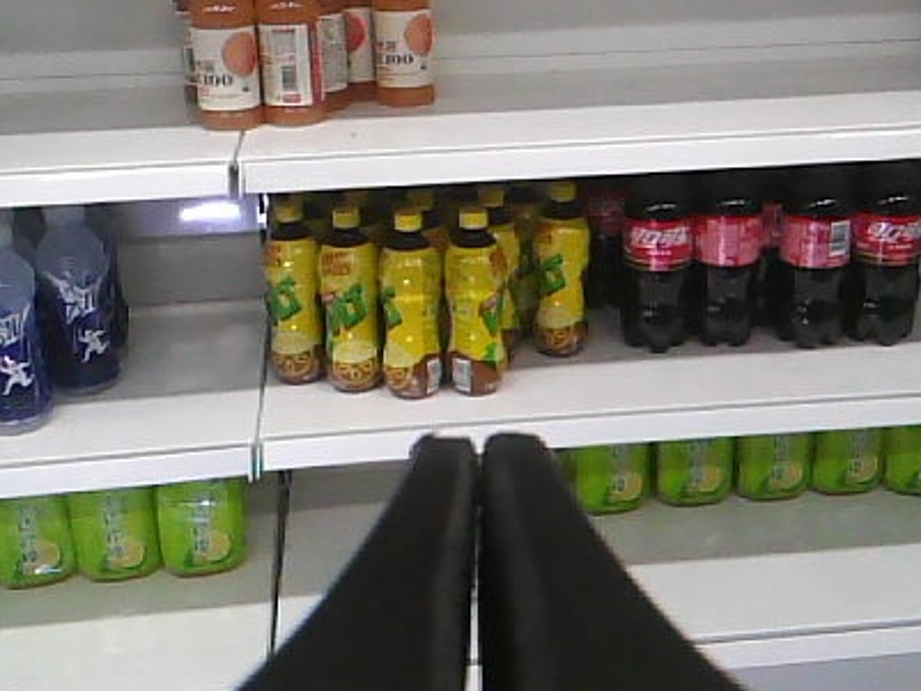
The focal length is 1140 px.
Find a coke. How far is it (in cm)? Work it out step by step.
Pixel: (887, 226)
Endpoints: (852, 248), (920, 255)
Size in the image = sqrt((920 - 852)^2 + (255 - 248)^2) = 68 px
Physical size ≈ 7.7 cm
Depth = focal length * physical size / size in the image = 1140 * 7.7 / 68 = 129.1 cm
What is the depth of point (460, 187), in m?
1.22
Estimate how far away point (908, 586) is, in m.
1.32
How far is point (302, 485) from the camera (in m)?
1.51
